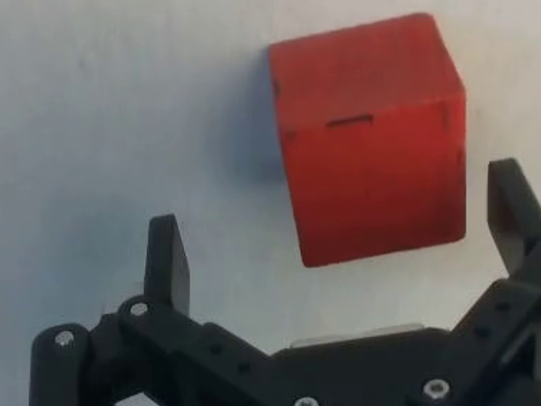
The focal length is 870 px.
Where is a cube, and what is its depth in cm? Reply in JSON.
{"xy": [367, 137], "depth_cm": 23.3}
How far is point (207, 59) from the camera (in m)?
0.272
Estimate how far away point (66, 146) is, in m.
0.292
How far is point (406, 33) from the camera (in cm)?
25.4
